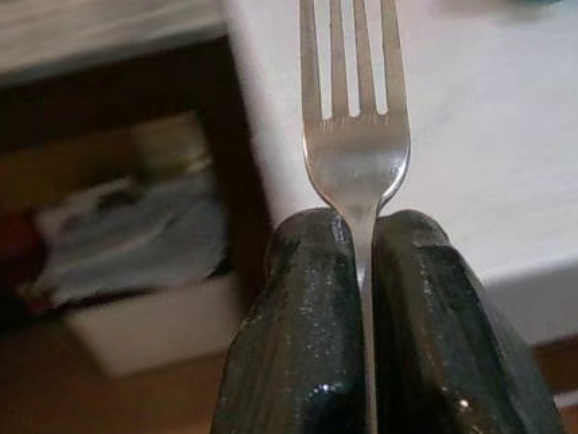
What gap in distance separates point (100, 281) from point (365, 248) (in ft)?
3.042

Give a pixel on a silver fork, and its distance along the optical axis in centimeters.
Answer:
(357, 152), 11.2 centimeters

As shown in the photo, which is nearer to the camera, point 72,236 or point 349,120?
point 349,120

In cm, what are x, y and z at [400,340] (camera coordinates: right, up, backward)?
(1.3, -1.5, -6.6)

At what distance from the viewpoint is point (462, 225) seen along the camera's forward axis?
0.683 feet

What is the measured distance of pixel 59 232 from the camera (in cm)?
107.9

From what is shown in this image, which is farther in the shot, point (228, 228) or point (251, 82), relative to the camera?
point (228, 228)

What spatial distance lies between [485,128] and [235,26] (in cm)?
29.3

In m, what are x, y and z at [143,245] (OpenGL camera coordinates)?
(-0.260, -0.051, -0.992)

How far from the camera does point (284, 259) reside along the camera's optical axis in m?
0.079

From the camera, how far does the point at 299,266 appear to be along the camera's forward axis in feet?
0.244

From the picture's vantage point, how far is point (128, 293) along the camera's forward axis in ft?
3.183

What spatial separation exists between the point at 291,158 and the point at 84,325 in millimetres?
853

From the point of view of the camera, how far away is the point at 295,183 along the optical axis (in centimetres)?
25.5

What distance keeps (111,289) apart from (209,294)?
170 millimetres

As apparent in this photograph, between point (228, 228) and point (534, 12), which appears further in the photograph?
point (228, 228)

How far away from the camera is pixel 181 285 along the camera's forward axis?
3.196 ft

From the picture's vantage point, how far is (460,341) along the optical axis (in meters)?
0.061
